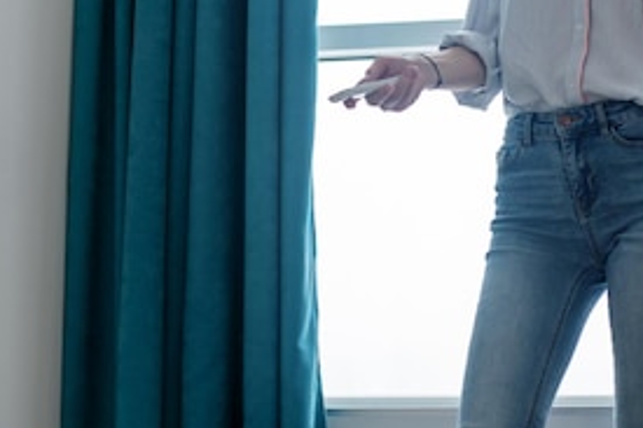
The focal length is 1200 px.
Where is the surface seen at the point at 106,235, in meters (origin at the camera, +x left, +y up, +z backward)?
(0.35, -0.03, -1.99)

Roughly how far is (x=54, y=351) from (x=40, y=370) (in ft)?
0.16

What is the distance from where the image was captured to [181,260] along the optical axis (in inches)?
75.4

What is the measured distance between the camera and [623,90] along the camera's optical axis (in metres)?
1.41

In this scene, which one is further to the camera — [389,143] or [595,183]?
[389,143]

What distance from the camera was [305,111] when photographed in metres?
1.87

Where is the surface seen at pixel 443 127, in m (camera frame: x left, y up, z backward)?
(-0.21, 0.15, -2.05)

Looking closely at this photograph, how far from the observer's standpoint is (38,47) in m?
1.97

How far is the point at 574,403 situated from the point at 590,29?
71 centimetres

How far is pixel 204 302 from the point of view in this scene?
1.87 meters

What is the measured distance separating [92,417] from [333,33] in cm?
75

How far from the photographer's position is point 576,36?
146 centimetres

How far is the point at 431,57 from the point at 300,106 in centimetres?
38

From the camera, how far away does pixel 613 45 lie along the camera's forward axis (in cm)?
145

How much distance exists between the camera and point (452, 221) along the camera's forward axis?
2.04m

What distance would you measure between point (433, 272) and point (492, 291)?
59 cm

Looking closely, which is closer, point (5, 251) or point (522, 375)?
point (522, 375)

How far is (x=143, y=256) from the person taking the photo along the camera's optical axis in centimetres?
187

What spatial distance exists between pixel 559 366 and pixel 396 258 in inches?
25.4

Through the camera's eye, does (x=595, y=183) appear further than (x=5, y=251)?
No

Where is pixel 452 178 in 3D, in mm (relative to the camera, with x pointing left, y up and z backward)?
(-225, 60, -2045)
